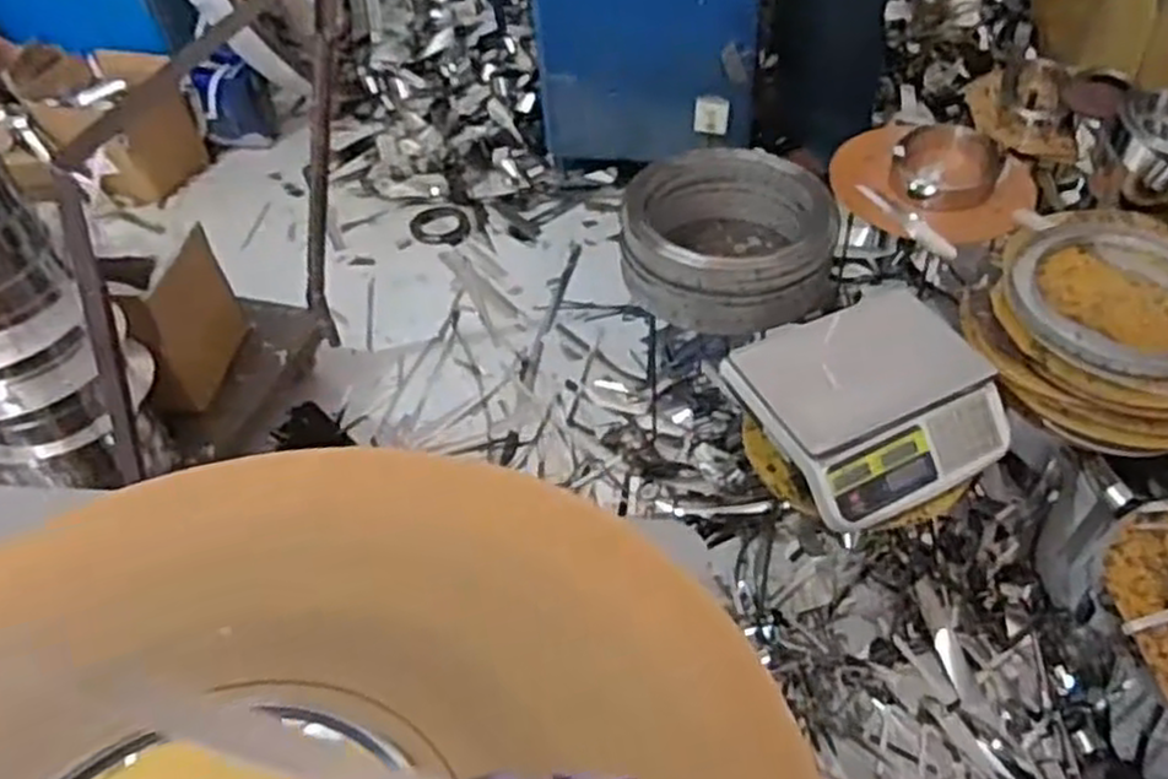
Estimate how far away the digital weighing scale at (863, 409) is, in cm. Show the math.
Opposite edges: (814, 320), (942, 498)
Actual size ≈ 32.3 cm
Apparent size = sqrt((942 - 814)^2 + (498 - 320)^2) = 219 px
Focal length ≈ 900 px
Depth = focal length * actual size / apparent size = 900 * 32.3 / 219 = 132.7 cm
